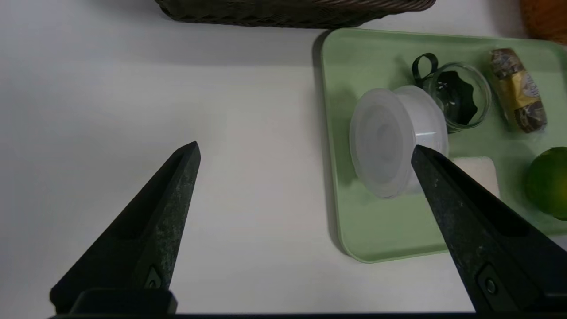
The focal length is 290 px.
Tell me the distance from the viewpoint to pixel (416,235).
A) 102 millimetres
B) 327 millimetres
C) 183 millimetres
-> B) 327 millimetres
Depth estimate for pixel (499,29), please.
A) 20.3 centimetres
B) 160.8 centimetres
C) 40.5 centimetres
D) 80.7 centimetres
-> C) 40.5 centimetres
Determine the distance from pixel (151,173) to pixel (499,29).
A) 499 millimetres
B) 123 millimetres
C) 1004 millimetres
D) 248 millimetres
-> A) 499 millimetres
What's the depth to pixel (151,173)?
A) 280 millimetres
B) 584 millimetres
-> A) 280 millimetres
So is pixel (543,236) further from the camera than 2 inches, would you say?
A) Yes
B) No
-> A) Yes
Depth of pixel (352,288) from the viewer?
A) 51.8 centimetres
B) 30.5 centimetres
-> B) 30.5 centimetres
